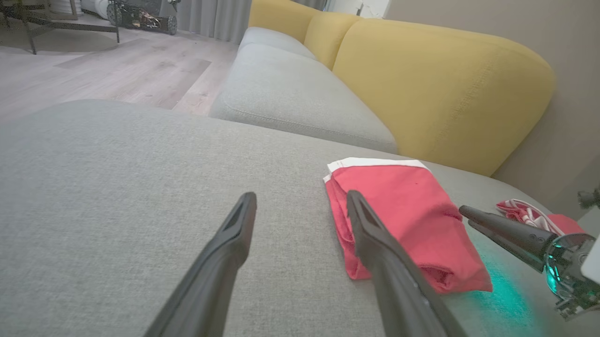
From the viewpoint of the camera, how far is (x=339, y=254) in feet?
0.745

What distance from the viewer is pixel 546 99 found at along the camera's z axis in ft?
1.926

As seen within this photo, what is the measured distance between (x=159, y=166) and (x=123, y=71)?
5.308 ft

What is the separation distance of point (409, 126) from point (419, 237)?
60.3 centimetres

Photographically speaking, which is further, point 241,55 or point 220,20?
point 220,20

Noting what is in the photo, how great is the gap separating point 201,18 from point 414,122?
11.315ft

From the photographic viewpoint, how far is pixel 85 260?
162mm

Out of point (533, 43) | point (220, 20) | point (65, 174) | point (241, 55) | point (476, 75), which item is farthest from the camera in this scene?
point (220, 20)

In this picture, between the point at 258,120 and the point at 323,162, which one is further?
the point at 258,120

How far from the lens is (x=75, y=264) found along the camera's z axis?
159mm

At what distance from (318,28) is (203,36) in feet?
6.285

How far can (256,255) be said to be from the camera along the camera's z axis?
0.202m

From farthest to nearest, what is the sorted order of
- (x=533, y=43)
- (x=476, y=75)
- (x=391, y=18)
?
(x=391, y=18) → (x=533, y=43) → (x=476, y=75)

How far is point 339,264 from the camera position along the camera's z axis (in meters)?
0.219

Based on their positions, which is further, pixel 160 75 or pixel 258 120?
pixel 160 75

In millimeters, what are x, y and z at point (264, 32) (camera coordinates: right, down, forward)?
(-332, -1371, 2105)

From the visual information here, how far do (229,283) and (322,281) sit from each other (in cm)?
14.8

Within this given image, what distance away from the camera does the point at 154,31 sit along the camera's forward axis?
98.74 inches

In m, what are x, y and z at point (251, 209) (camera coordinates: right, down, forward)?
(-0.021, 0.013, 0.097)

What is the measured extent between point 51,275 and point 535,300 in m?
0.468

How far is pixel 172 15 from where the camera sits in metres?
2.579

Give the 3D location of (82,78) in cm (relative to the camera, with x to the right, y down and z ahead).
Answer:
(-116.7, -54.0, 116.6)

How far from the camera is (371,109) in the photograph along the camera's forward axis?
959 millimetres
